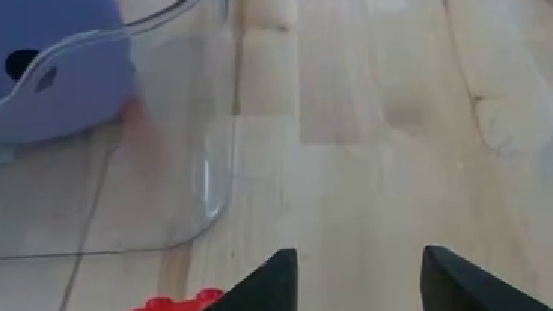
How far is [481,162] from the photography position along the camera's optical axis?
0.22 m

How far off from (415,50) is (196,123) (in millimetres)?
130

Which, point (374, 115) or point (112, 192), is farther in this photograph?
point (374, 115)

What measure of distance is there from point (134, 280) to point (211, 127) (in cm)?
8.4

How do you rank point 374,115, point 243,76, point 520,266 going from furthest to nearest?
point 243,76
point 374,115
point 520,266

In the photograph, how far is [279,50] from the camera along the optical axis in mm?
282

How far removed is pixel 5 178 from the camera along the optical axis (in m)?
0.23

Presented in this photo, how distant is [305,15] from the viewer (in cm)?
30.4

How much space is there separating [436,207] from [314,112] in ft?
0.26

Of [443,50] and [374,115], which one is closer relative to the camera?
[374,115]

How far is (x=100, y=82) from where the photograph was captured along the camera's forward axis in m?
0.23

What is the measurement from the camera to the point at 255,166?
22.5 cm

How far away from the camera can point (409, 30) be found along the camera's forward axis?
289 mm

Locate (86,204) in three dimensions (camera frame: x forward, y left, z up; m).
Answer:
(0.216, 0.081, -0.021)

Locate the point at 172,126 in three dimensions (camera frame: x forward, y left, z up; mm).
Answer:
(245, 50, 14)

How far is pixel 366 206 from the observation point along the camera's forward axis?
8.15 inches

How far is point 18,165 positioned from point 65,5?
80 mm

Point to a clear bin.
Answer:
[187, 132]
